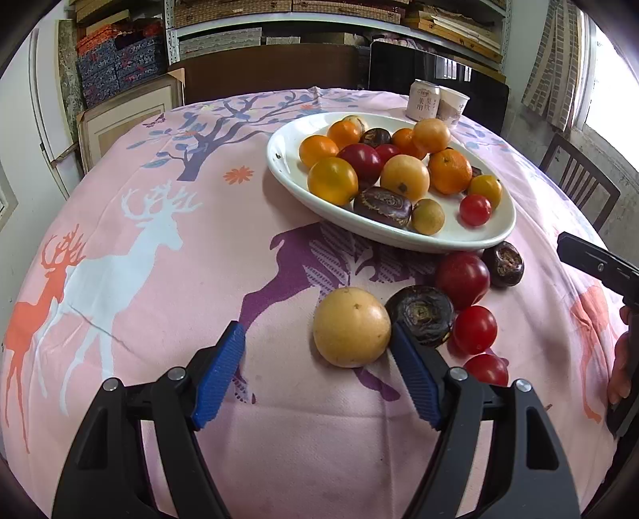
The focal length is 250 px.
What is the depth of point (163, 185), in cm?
22.3
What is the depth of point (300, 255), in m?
0.173
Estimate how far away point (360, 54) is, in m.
0.848
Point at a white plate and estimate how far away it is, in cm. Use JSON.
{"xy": [304, 128], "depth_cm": 26.0}
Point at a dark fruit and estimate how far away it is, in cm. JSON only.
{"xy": [378, 204], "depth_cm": 16.1}
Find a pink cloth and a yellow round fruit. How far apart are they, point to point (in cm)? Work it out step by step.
Pink cloth: pixel (307, 438), depth ≈ 9.8 cm
Yellow round fruit: pixel (351, 323), depth ≈ 10.5 cm
Gap across the image ≈ 6.3 cm
Depth gap = 10.5 − 9.8 = 0.7 cm
Distance = √(gap across the image² + depth gap²) = √(6.3² + 0.7²) = 6.3 cm
